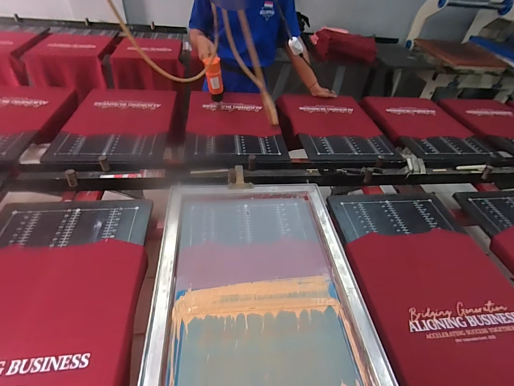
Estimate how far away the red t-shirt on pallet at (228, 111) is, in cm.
126.9
